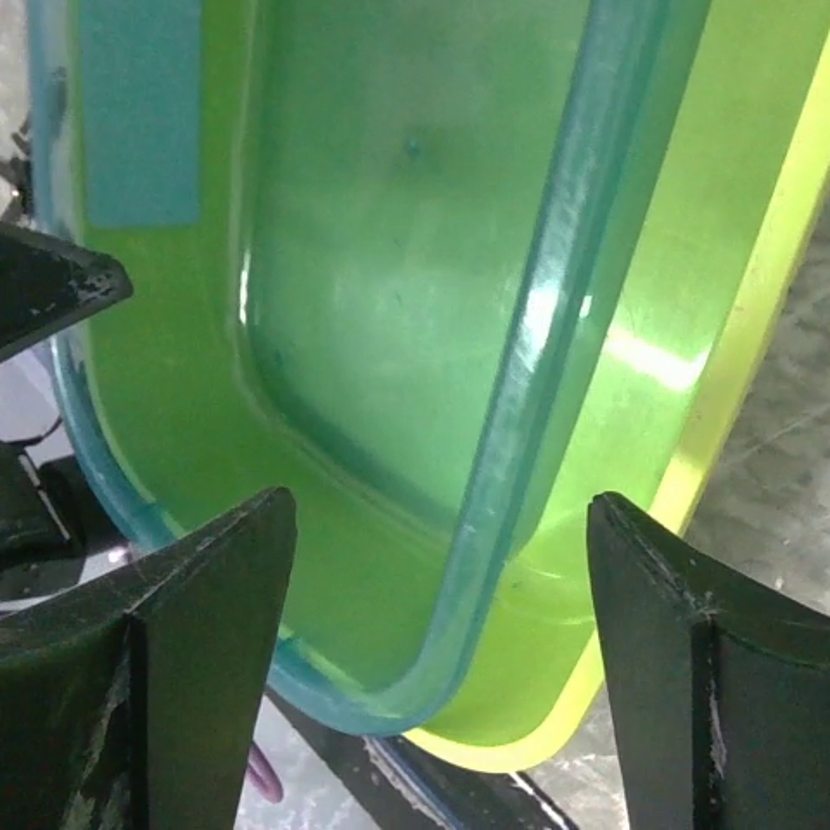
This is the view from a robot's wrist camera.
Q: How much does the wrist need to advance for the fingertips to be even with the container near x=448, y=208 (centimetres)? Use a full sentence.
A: Only counting the approach direction, the container near x=448, y=208 is forward of the fingertip plane by 16.5 centimetres.
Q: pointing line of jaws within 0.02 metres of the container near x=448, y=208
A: no
